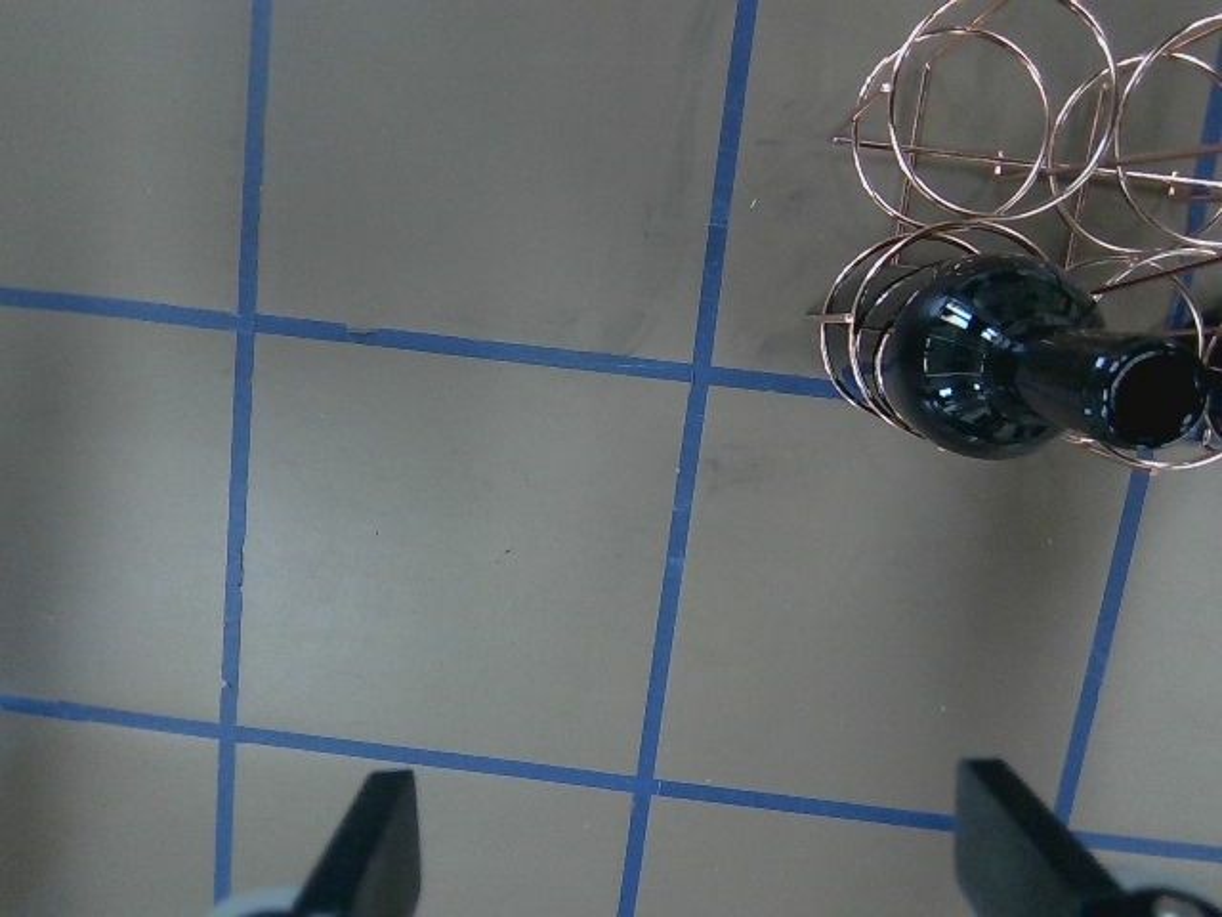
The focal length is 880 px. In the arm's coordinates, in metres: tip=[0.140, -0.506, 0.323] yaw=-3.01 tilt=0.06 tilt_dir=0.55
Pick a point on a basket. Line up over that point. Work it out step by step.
Basket: at (972, 113)
Where the gripper would land: (670, 496)
Gap right in the picture ≈ 0.153 m
Gap up in the picture ≈ 0.194 m
Picture right, in the arm's axes = (cos(yaw), sin(yaw)) = (cos(-3.01), sin(-3.01)) = (-0.991, -0.131)
Picture up, in the arm's axes = (-sin(yaw), cos(yaw)) = (0.131, -0.991)
Move = gap right × picture right + gap up × picture up = 0.153 × (-0.991, -0.131) + 0.194 × (0.131, -0.991) = (-0.126, -0.212) m
New position = tip + move = (0.140, -0.506) + (-0.126, -0.212) = (0.014, -0.718) m
Length of the move = √((-0.126)² + (-0.212)²) = 0.247 m
Lined up already (within 0.02 m)? 0.247 ≥ 0.02, so no
